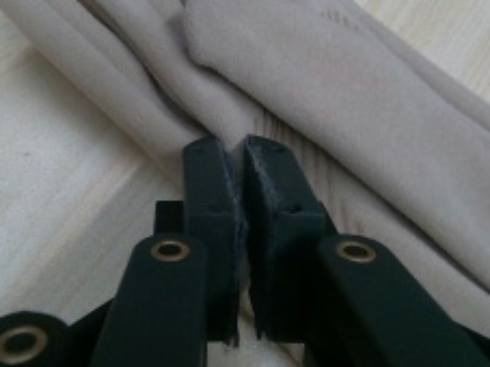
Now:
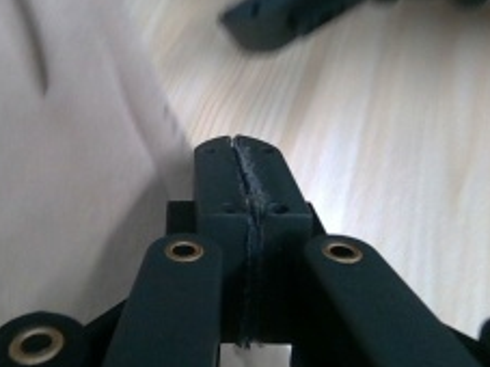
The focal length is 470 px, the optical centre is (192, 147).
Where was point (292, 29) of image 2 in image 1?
moved
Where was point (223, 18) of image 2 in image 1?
moved
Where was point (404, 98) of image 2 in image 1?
out of view
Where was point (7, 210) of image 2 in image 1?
out of view
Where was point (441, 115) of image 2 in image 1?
out of view
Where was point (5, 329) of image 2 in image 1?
on the gripper
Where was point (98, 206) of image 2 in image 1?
out of view
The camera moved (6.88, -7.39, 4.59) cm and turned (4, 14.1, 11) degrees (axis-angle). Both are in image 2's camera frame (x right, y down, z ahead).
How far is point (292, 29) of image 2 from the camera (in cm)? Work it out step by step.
In image 1: it moved, so can't triangulate
Depth by eye ≈ 14.4 cm
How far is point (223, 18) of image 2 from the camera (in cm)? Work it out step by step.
In image 1: it moved, so can't triangulate
Depth by eye ≈ 13.9 cm
